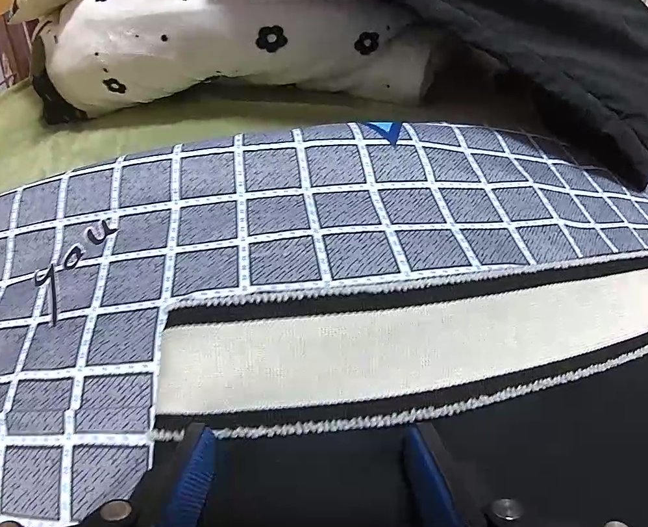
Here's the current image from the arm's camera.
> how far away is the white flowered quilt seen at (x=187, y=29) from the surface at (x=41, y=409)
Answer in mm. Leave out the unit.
316
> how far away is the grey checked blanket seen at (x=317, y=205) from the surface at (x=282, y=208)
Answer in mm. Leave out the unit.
22
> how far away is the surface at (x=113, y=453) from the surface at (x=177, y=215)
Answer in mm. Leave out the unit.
151
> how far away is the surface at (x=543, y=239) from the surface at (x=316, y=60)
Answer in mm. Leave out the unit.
256
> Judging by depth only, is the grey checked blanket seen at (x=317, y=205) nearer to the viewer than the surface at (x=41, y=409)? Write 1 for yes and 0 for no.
0
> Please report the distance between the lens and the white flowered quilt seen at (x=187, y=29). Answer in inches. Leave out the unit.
11.7
